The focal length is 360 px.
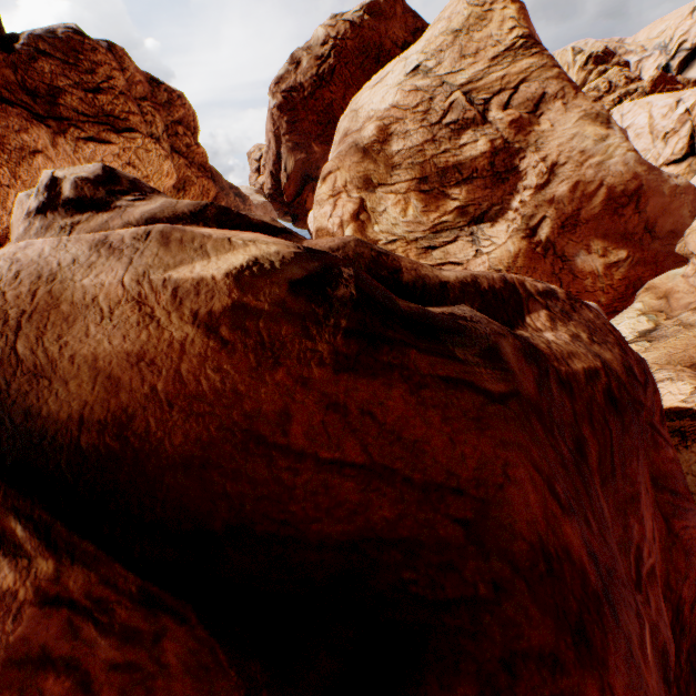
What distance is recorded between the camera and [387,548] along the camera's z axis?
3.08m

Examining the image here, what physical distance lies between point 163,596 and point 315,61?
5496cm

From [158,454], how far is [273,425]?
2.98ft

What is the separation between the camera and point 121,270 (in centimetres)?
320

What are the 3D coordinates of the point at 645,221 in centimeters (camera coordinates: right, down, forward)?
(1907, -809, 2263)

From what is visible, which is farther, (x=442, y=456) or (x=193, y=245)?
(x=193, y=245)

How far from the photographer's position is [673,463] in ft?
25.8

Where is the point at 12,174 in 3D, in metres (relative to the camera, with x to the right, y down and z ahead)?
(-18.08, -9.32, 19.32)

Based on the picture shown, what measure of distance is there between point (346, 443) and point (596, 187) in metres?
27.5

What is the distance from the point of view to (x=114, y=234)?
11.4 ft

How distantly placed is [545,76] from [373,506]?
33768mm

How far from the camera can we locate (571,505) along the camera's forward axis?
4.12 meters

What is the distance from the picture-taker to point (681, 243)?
64.6 ft

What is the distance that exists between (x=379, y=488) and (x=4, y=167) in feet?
87.8

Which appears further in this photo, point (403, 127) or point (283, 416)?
point (403, 127)

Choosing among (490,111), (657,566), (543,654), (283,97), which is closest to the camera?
(543,654)

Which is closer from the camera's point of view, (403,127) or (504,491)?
(504,491)

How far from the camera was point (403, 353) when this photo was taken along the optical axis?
3.39 m

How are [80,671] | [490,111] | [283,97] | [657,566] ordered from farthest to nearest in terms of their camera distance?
[283,97], [490,111], [657,566], [80,671]

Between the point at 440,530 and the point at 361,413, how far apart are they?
4.44ft

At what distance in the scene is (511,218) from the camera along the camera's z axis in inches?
973

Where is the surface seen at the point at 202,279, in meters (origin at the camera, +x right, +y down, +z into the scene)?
(-1.27, -0.60, 3.11)

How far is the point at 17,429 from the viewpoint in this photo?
2838 mm
